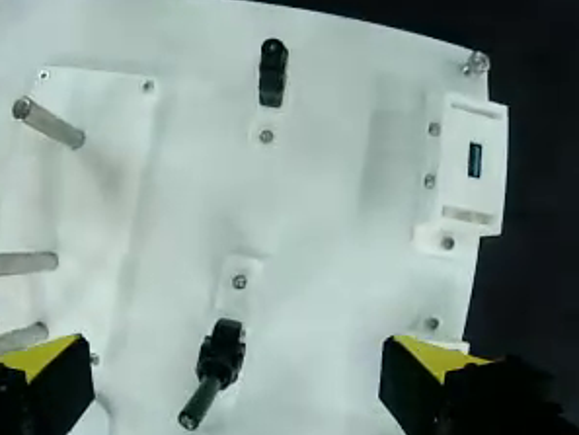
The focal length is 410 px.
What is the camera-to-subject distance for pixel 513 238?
164 mm

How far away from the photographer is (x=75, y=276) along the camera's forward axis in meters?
0.144

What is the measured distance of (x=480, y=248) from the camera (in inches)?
6.42

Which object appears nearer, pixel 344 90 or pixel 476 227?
pixel 476 227

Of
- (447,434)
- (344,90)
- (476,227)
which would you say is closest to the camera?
(447,434)

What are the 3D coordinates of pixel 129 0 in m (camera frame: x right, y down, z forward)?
(-0.070, -0.097, 0.157)

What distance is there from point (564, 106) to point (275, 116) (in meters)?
0.147

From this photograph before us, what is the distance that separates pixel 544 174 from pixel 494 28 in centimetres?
7.5

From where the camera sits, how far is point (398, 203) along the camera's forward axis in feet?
0.513

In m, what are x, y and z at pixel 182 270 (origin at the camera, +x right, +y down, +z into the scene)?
(-0.040, 0.020, 0.152)

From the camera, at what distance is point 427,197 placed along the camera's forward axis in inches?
5.68

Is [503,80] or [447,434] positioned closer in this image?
[447,434]

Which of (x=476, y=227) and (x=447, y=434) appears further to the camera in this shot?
(x=476, y=227)

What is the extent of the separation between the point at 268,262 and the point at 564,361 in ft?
0.509

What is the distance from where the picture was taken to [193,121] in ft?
0.510

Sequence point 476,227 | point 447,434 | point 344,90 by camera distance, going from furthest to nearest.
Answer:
point 344,90, point 476,227, point 447,434

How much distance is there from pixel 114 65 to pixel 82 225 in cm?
6.9

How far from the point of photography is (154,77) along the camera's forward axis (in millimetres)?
155

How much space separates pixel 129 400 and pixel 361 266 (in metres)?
0.107

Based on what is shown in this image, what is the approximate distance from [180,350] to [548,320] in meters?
0.165

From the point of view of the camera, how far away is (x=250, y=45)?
0.158m

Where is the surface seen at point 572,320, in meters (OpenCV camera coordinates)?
(0.139, 0.052, 0.163)

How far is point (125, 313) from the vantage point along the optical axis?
148 millimetres
